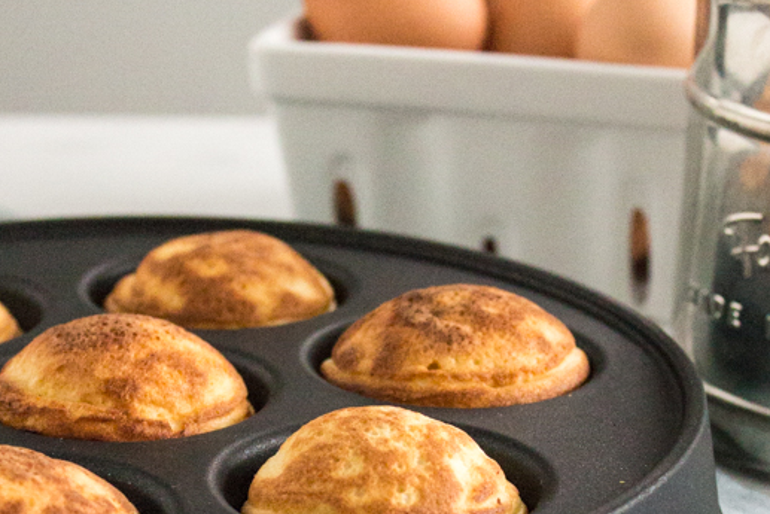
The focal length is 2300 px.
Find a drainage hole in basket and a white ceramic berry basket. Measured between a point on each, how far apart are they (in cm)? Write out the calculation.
Drainage hole in basket: pixel (639, 255), depth ~ 68.0 cm
White ceramic berry basket: pixel (486, 152), depth ~ 68.0 cm
Difference in the image plane ~ 5.5 cm
Depth difference = 68.0 - 68.0 = 0.0 cm
Straight-line distance = sqrt(difference in the image plane**2 + depth difference**2) = sqrt(5.5**2 + 0.0**2) = 5.5 cm
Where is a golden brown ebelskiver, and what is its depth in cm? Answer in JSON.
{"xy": [383, 480], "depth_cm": 49.9}
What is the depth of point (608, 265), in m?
0.677
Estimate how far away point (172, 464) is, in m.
0.520
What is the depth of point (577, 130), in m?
0.665
